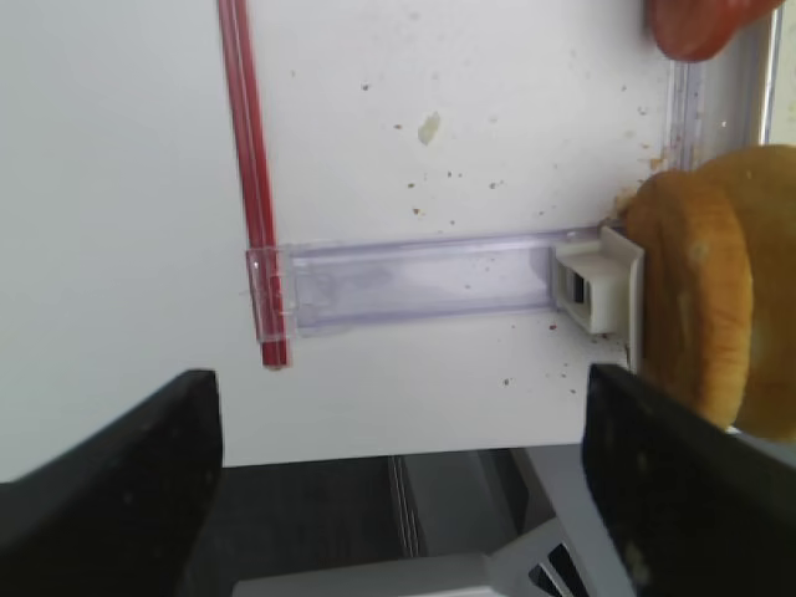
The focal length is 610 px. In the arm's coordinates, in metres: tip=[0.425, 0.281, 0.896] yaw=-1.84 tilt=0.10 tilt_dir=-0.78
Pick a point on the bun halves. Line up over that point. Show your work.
Bun halves: pixel (709, 292)
Spot straight below the gripper: (382, 248)
Offset right in the picture ≈ 0.086 m
Offset up in the picture ≈ 0.008 m, after correcting for the viewing angle (in raw pixels, the point is below the landing spot)
Picture right, in the arm's axes = (cos(yaw), sin(yaw)) = (cos(-1.84), sin(-1.84)) = (-0.266, -0.964)
Picture up, in the arm's axes = (-sin(yaw), cos(yaw)) = (0.964, -0.266)
Move = offset right * picture right + offset up * picture up = 0.086 * (-0.266, -0.964) + 0.008 * (0.964, -0.266) = (-0.015, -0.085) m
New position = tip + move = (0.425, 0.281) + (-0.015, -0.085) = (0.410, 0.196) m
Length of the move = sqrt((-0.015)^2 + (-0.085)^2) = 0.086 m
Lined up already (within 0.02 m)? 0.086 >= 0.02, so no
